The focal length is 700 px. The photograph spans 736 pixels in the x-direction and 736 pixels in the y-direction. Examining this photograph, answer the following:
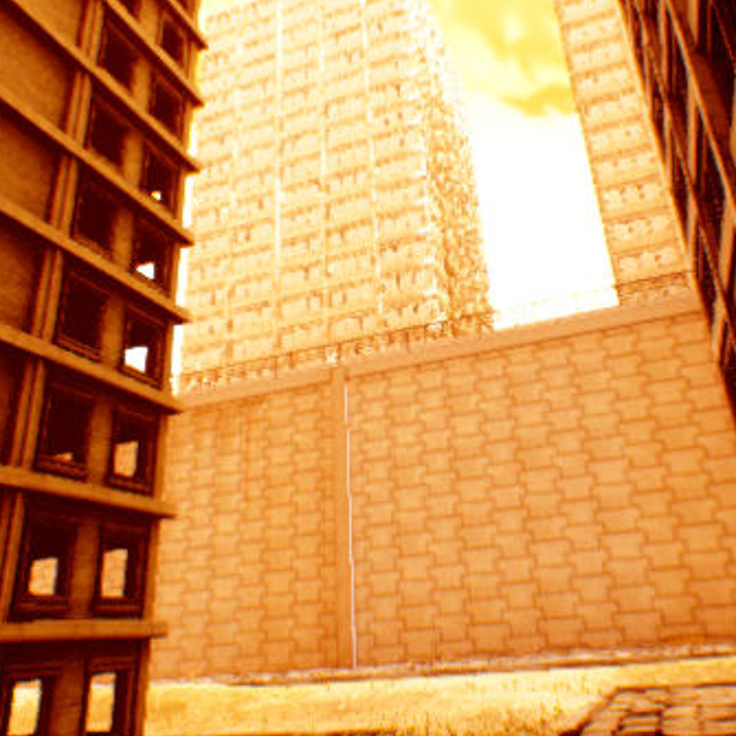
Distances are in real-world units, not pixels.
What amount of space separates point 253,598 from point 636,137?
45306 mm

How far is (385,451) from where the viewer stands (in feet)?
150

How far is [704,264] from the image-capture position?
19583 millimetres

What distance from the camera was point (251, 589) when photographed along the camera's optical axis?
46400 millimetres

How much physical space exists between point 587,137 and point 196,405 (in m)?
38.3

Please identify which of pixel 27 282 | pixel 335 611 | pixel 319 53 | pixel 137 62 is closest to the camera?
pixel 27 282

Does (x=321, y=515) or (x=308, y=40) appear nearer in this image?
(x=321, y=515)

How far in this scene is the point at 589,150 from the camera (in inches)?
2225

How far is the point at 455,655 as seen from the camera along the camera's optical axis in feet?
132

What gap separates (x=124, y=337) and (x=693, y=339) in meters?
32.3

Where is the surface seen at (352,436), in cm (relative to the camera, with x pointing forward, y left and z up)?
(4683, 86, -428)

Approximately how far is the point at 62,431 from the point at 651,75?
21869 mm

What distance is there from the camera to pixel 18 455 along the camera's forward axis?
16.6 m

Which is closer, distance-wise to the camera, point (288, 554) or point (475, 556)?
point (475, 556)

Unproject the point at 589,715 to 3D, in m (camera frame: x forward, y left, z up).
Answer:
(17.37, -5.38, -8.25)

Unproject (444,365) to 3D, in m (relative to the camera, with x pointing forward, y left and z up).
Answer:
(45.71, -5.13, 0.29)

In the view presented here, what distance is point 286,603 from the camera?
45168 millimetres

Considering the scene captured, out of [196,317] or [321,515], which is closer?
[321,515]

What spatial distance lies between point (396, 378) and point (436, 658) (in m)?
16.7

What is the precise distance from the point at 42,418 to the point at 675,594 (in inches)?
1270

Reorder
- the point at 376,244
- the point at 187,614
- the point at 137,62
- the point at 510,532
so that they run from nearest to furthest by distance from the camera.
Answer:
1. the point at 137,62
2. the point at 510,532
3. the point at 187,614
4. the point at 376,244

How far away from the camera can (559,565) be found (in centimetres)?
3938

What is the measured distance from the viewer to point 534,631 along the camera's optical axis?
128 ft
